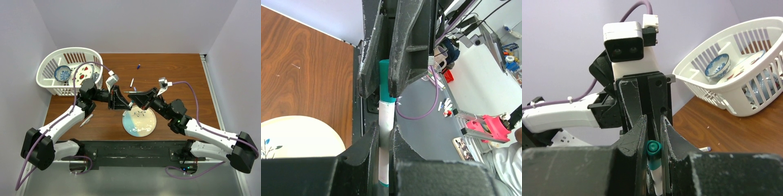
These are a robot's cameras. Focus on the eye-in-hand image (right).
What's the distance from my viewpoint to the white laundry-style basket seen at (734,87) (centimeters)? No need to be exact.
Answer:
40
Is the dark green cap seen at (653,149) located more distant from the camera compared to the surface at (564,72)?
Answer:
No
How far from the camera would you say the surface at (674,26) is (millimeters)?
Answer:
700
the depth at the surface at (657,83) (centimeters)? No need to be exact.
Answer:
19
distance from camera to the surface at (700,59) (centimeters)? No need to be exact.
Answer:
75
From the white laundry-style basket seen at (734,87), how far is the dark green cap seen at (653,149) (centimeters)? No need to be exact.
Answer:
35
